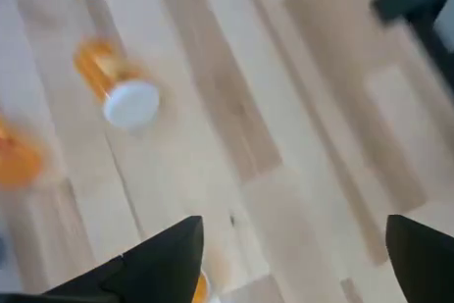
Question: Point the gripper at the white-capped orange pill bottle seen at <127, 94>: going by the camera picture, up or down?
Answer: up

Question: After a 0.3 m push forward along its pointing axis, is the end effector still shy of the white-capped orange pill bottle seen at <127, 94>? Write 1 for yes and 0 for no.
Answer: 0

Question: Before grasping the white-capped orange pill bottle seen at <127, 94>, should you move the gripper right? Write 1 for yes and 0 for no.
Answer: 0

